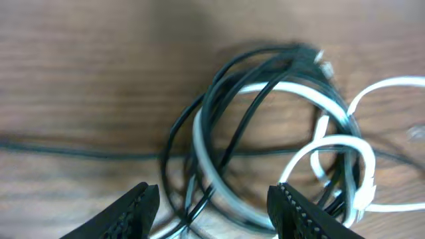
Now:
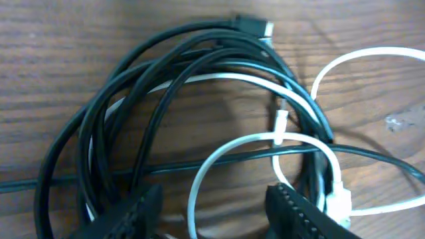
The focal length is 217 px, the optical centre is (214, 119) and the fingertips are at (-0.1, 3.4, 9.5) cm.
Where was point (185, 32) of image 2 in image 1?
[258, 53]
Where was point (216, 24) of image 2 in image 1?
[280, 48]
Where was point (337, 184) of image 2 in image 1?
[368, 179]
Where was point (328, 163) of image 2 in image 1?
[356, 162]
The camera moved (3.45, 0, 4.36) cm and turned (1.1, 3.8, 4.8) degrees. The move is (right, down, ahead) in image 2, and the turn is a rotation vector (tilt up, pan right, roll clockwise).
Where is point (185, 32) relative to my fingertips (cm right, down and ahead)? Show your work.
Match in image 1: (258, 53)
Lens distortion: small
With the camera's turn undone = (258, 53) rotated by (-1.1, -3.8, -4.8) degrees = (238, 55)
Disparity in x = 238 - 185 = 53 px
Pixels from centre = 238 - 214 = 24 px
Depth = (focal length · move right - pixels from centre · move ahead) / disparity = (217 · 3.45 - 24 · 4.36) / 53 = (748.65 - 104.64) / 53 = 644.01 / 53 = 12.2 cm
Right of the camera = (x - centre x) · depth / focal length = (185 - 214) · 12.2 / 217 = -1.6 cm
Down from the camera = (y - centre y) · depth / focal length = (32 - 119) · 12.2 / 217 = -4.9 cm
Offset = (right, down, depth) - fingertips = (-1.6, -4.9, 12.2) - (-0.1, 3.4, 9.5) = (-1.5, -8.3, 2.7) cm
Would the fingertips close on that exact spot? no
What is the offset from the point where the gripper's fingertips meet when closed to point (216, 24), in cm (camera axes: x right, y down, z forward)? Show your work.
Match in image 1: (280, 48)
Lens distortion: small
With the camera's turn undone = (280, 48) rotated by (-1.1, -3.8, -4.8) degrees = (258, 49)
Disparity in x = 258 - 216 = 42 px
Pixels from centre = 258 - 214 = 44 px
Depth = (focal length · move right - pixels from centre · move ahead) / disparity = (217 · 3.45 - 44 · 4.36) / 42 = (748.65 - 191.84) / 42 = 556.81 / 42 = 13.3 cm
Right of the camera = (x - centre x) · depth / focal length = (216 - 214) · 13.3 / 217 = 0.1 cm
Down from the camera = (y - centre y) · depth / focal length = (24 - 119) · 13.3 / 217 = -5.8 cm
Offset = (right, down, depth) - fingertips = (0.1, -5.8, 13.3) - (-0.1, 3.4, 9.5) = (0.2, -9.2, 3.8) cm
Would the fingertips close on that exact spot? no
